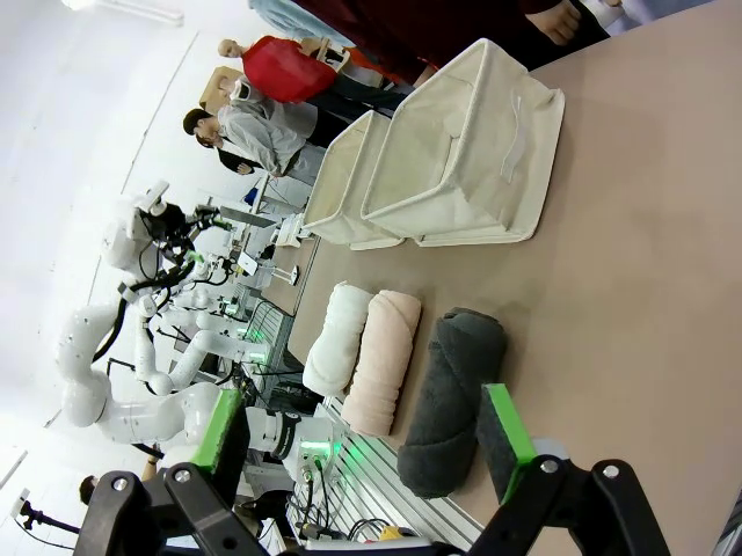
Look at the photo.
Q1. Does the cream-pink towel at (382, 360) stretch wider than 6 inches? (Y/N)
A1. N.

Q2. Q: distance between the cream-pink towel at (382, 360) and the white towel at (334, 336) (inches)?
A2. Roughly 7.2 inches.

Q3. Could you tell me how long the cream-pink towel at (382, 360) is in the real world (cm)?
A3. Roughly 21.2 centimeters.

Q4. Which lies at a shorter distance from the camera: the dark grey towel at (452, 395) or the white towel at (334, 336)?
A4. The dark grey towel.

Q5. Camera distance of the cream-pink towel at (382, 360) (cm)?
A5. Roughly 59.3 centimeters.

